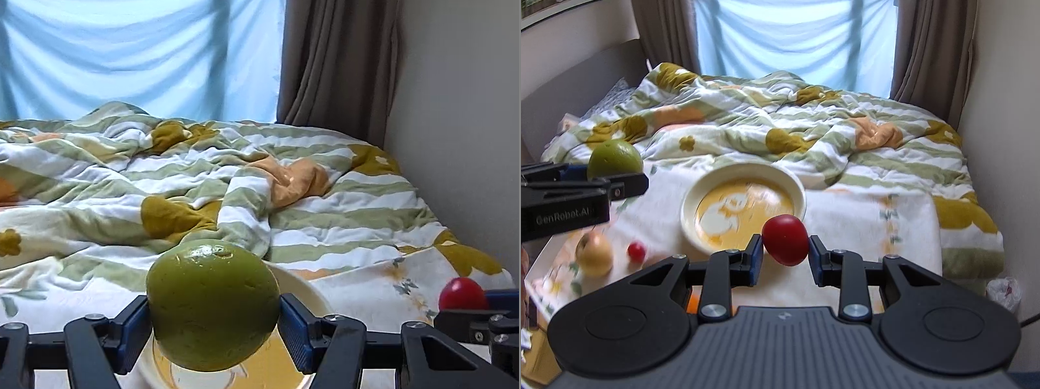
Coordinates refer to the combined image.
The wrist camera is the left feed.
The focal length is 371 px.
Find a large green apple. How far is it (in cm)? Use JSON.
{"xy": [214, 307], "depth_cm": 11.9}
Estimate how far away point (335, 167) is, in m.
1.025
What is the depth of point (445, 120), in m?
0.969
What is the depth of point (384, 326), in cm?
37.1
